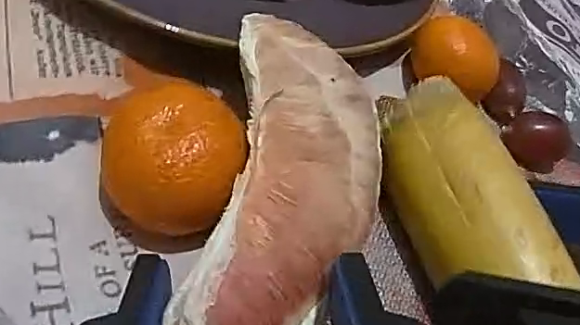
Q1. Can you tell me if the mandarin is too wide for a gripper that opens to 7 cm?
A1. no

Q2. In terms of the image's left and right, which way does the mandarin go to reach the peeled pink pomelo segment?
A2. right

